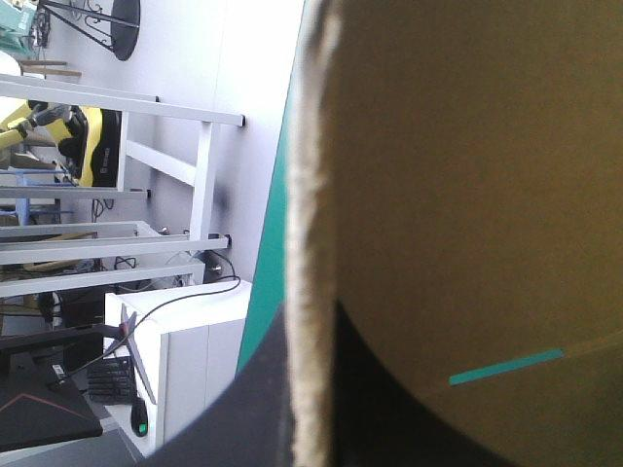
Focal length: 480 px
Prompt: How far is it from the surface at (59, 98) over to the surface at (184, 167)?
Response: 982 millimetres.

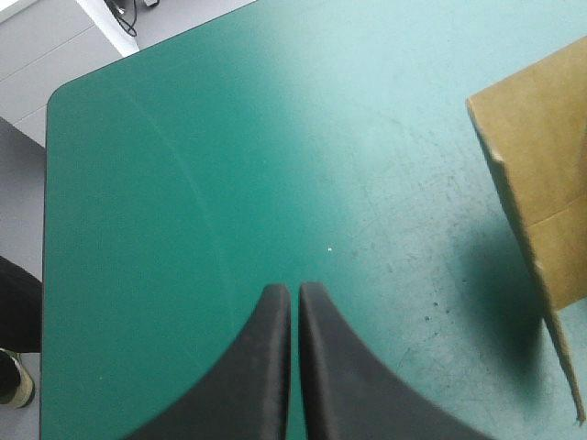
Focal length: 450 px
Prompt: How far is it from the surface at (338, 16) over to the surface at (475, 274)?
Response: 323 millimetres.

